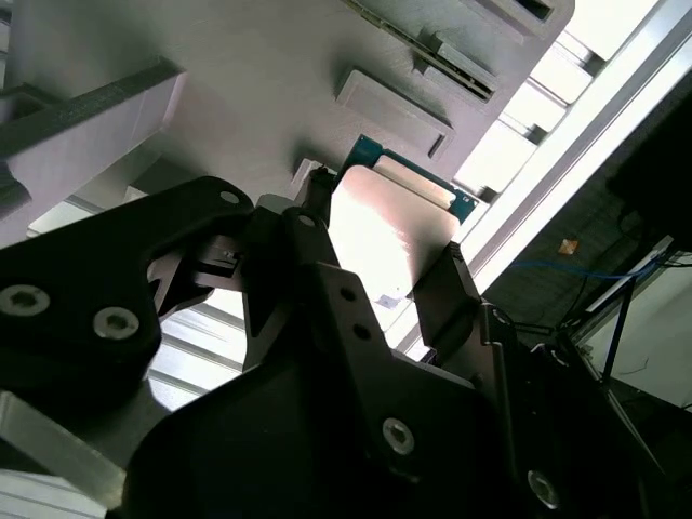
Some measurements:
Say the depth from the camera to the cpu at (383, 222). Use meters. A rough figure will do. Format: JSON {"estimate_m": 0.14}
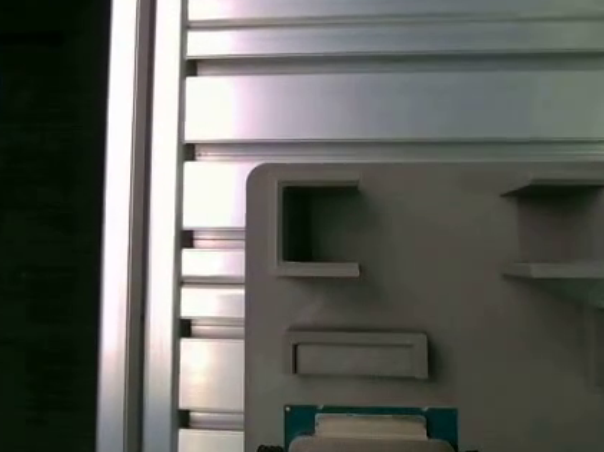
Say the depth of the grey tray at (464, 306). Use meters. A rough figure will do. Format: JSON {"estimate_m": 0.24}
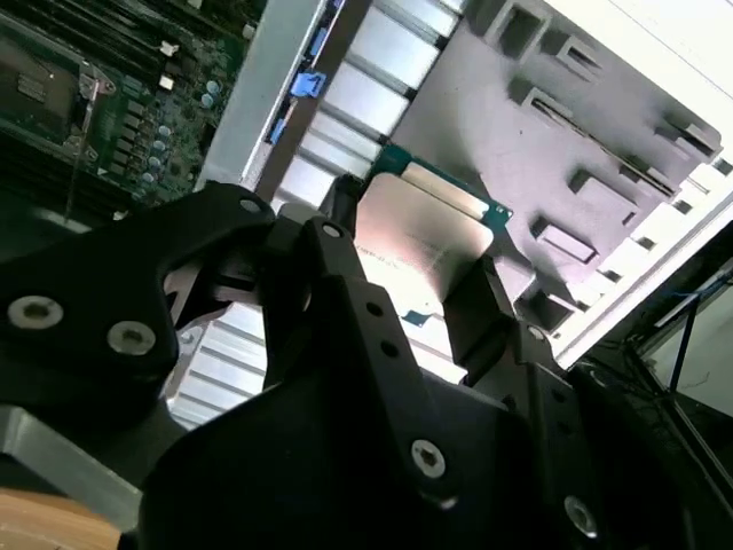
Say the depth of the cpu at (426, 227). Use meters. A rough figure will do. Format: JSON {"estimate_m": 0.14}
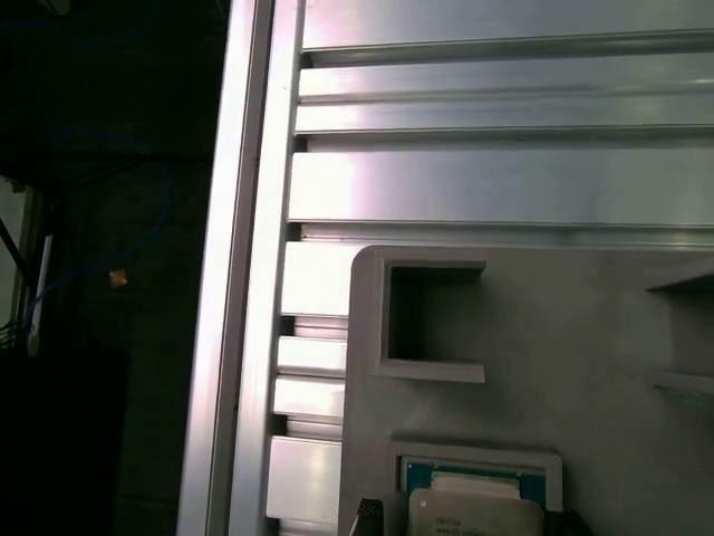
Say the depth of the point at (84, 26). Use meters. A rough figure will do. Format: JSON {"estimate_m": 1.01}
